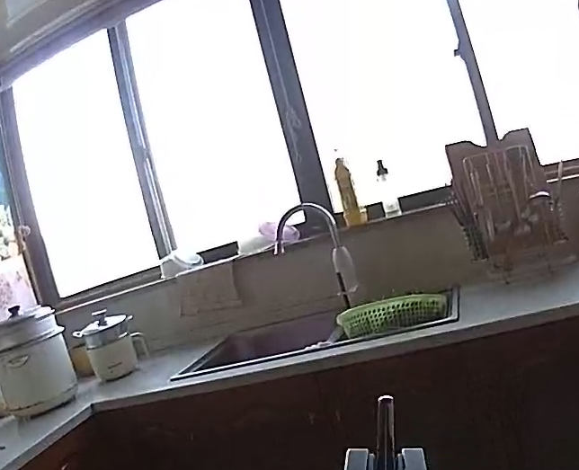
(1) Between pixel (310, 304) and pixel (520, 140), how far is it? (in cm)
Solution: 84.7
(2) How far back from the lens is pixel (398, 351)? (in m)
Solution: 1.222
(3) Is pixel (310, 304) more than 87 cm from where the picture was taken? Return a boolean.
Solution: True
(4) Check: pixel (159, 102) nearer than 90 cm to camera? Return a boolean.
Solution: False
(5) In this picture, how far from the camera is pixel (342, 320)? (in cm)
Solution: 142.5
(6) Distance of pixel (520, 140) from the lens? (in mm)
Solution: 1561
